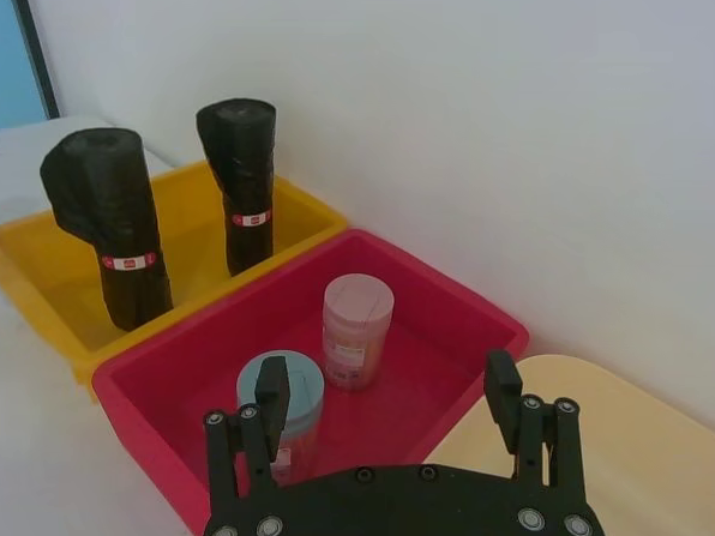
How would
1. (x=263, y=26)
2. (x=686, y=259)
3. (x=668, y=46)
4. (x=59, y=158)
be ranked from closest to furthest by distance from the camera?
(x=668, y=46)
(x=686, y=259)
(x=59, y=158)
(x=263, y=26)

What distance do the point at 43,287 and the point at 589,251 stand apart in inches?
16.96

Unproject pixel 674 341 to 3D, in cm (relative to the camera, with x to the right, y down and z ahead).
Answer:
(19.7, 4.5, 28.6)

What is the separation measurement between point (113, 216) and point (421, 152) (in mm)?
218

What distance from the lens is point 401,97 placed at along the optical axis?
0.343 metres

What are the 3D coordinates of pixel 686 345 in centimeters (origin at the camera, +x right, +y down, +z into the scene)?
(20.2, 4.8, 28.2)

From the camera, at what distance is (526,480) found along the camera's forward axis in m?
0.125

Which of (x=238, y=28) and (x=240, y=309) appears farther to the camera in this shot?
(x=238, y=28)

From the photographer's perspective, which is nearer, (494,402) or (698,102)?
(494,402)

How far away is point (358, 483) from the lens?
0.361 feet

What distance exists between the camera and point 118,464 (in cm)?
30.7

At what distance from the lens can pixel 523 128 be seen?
29.4cm

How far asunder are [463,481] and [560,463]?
37 millimetres

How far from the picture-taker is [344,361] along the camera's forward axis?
0.340 m

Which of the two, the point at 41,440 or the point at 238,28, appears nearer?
the point at 41,440

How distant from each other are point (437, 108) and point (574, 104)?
9.3 cm

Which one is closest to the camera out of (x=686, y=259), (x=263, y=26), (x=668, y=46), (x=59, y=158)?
(x=668, y=46)

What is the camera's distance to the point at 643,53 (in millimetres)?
236

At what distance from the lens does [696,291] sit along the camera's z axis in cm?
26.6

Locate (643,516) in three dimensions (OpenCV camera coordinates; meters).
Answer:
(0.188, 0.164, 0.305)

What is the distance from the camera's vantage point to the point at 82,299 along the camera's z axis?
0.407m

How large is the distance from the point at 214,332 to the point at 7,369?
16.3 centimetres

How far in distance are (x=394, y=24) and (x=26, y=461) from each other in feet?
1.239
